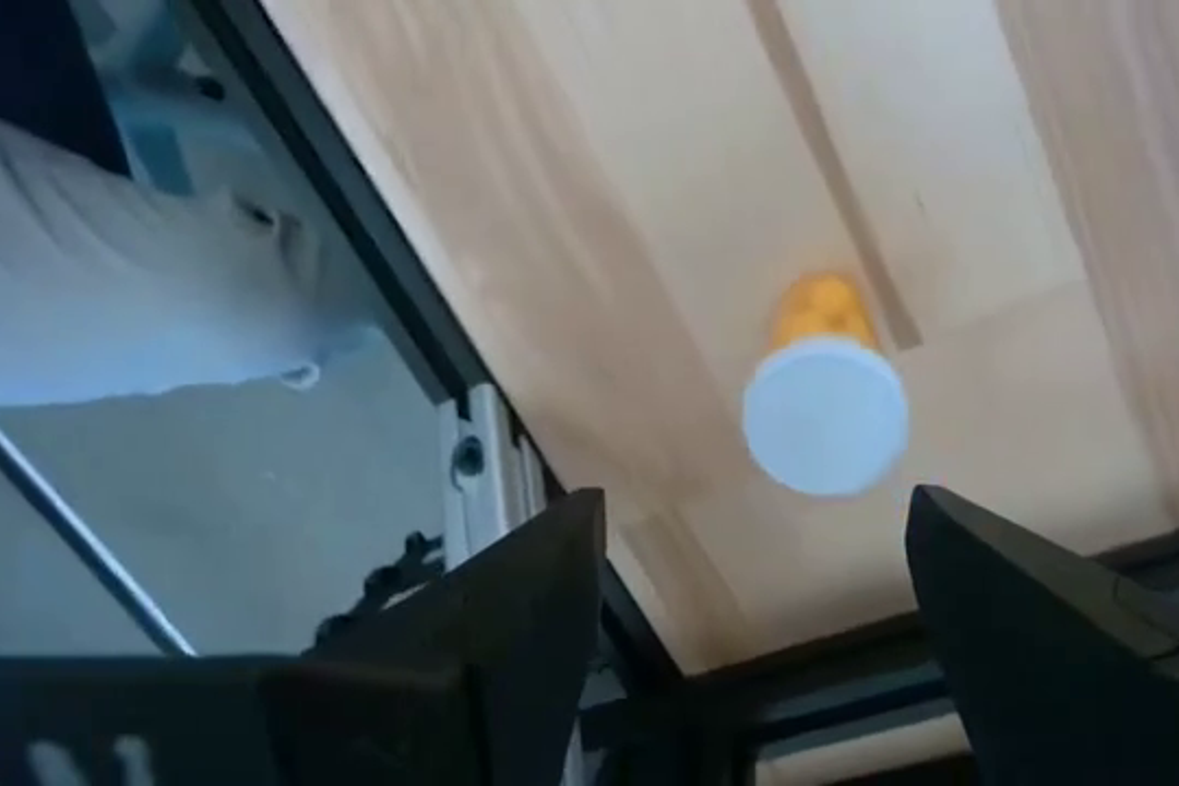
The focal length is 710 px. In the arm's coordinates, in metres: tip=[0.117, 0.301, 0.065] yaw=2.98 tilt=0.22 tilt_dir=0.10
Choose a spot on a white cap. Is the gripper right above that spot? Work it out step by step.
White cap: pixel (824, 394)
Where the gripper would land: (767, 495)
Error right in the image ≈ 0.007 m
Error up in the image ≈ 0.017 m
Image right, in the arm's axes = (cos(yaw), sin(yaw)) = (cos(2.98), sin(2.98)) = (-0.987, 0.161)
Image up, in the arm's axes = (-sin(yaw), cos(yaw)) = (-0.161, -0.987)
Move = error right × image right + error up × image up = 0.007 × (-0.987, 0.161) + 0.017 × (-0.161, -0.987) = (-0.010, -0.016) m
Goal = tip + move = (0.117, 0.301) + (-0.010, -0.016) = (0.107, 0.285) m
Length of the move = √((-0.010)² + (-0.016)²) = 0.019 m
Lined up (within 0.02 m)? 0.019 < 0.02, so yes
